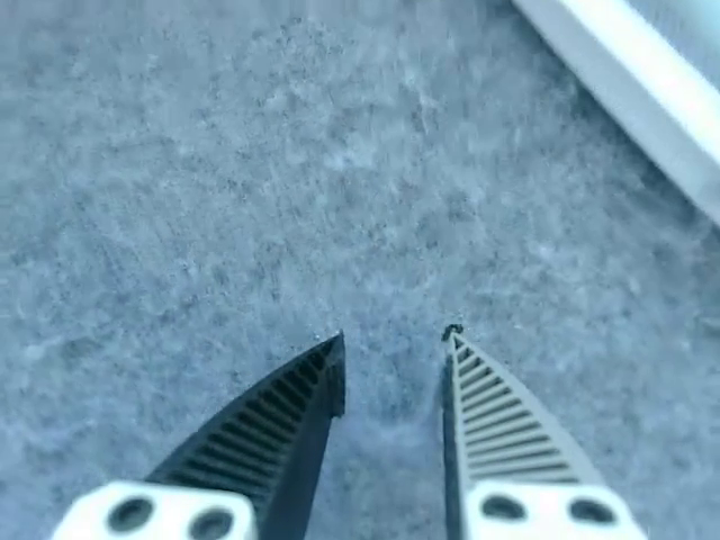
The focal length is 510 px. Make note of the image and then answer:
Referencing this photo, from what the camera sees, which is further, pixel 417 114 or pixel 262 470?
pixel 417 114

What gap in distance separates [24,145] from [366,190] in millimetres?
112

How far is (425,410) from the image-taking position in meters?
0.14

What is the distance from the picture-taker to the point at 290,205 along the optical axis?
0.489 feet

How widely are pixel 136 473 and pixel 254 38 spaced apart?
5.25 inches

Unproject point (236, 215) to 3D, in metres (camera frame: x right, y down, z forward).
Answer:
(-0.038, -0.020, 0.151)

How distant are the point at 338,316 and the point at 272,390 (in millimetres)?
37

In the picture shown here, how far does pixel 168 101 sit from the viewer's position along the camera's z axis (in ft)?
0.52

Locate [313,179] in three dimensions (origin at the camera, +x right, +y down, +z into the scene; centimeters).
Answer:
(-1.5, -3.0, 14.9)

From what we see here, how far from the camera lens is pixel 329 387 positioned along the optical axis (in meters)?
0.12

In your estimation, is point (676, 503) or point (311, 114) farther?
point (311, 114)

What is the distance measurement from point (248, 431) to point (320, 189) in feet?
0.25

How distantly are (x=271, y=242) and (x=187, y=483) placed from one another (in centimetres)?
7.8

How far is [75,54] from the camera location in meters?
0.17

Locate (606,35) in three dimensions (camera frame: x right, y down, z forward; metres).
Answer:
(0.069, -0.070, 0.145)

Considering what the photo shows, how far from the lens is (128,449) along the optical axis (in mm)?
141

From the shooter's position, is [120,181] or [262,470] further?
[120,181]

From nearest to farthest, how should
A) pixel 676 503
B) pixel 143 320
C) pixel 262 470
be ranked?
pixel 262 470 → pixel 676 503 → pixel 143 320

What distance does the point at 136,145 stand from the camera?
6.24 inches

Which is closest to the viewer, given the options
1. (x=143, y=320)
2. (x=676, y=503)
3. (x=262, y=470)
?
(x=262, y=470)

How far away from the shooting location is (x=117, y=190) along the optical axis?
15.7 cm

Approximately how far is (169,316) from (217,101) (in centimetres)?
6.7

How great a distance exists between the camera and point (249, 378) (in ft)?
0.47
